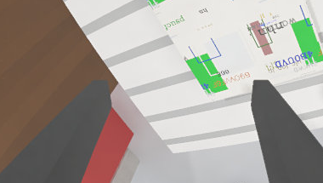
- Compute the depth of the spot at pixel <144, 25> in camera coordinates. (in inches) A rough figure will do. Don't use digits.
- Twelve inches
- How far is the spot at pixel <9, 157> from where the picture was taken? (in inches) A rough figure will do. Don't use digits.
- Twenty-one inches
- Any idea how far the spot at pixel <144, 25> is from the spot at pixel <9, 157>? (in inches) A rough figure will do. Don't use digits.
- Seventeen inches
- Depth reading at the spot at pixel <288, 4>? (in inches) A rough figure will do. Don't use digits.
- Eight inches
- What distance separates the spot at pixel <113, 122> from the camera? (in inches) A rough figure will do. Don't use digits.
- Sixty-two inches
